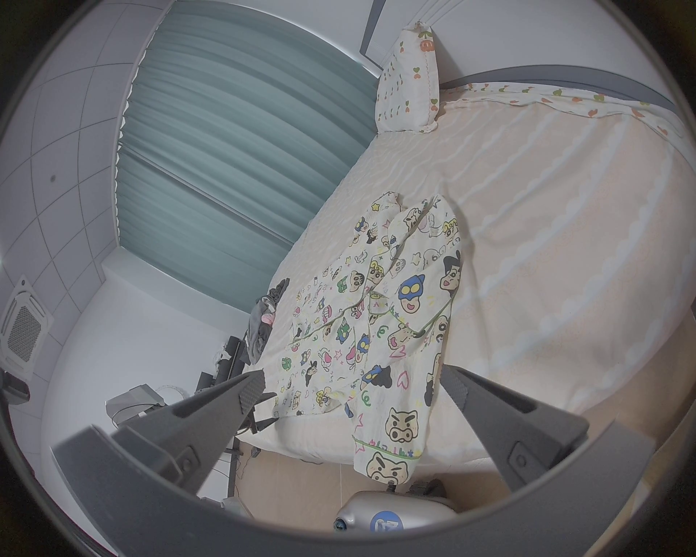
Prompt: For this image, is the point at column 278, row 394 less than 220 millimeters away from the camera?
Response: No

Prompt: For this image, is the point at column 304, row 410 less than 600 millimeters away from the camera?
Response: Yes

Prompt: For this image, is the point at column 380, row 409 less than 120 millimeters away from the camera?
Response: No

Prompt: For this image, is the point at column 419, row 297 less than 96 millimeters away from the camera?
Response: No

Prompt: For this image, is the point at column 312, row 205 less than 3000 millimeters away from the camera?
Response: Yes

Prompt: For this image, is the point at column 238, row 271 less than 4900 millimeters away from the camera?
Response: Yes

